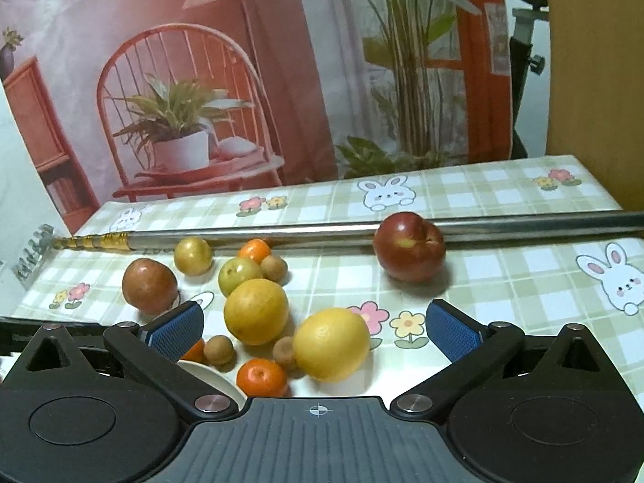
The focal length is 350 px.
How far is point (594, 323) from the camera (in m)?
0.219
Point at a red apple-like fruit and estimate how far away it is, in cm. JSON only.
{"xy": [408, 244], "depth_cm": 28.7}
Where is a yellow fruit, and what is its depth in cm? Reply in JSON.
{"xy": [331, 342], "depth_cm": 23.2}
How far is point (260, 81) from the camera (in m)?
0.624
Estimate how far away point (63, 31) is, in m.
0.537
